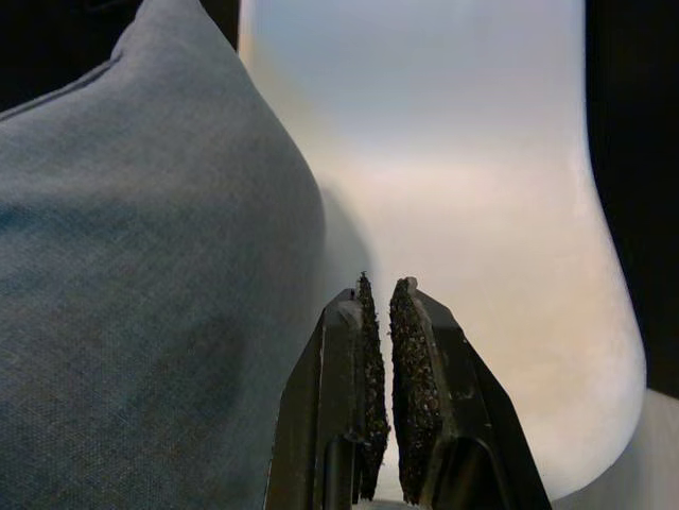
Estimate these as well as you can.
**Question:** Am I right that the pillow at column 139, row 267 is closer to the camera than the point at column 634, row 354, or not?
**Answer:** Yep

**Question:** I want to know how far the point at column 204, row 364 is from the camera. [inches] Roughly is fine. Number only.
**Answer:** 7

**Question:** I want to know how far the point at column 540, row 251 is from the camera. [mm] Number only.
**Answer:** 419

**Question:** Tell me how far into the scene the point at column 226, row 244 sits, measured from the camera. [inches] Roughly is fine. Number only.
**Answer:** 8

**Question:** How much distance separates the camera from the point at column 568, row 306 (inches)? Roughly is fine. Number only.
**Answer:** 15

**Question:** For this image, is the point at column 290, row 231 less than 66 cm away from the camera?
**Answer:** Yep

